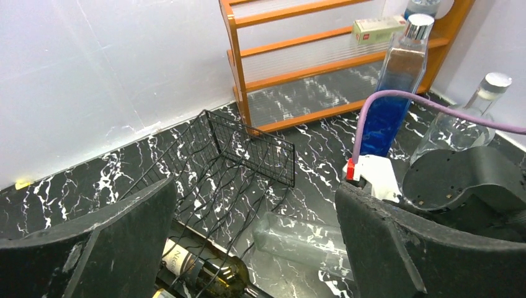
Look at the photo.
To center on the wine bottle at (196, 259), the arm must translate left.
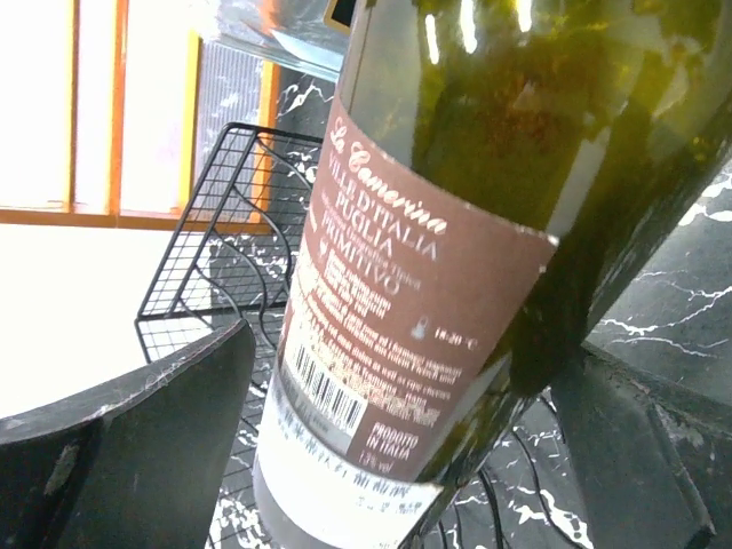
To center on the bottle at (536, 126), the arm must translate right.
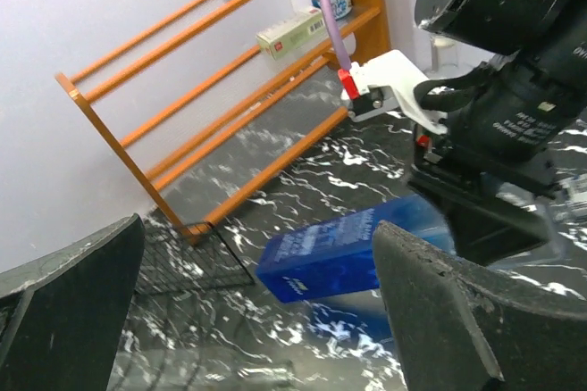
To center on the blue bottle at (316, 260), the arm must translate right.
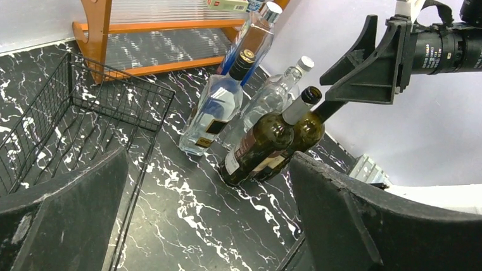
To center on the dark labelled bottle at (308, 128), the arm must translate right.
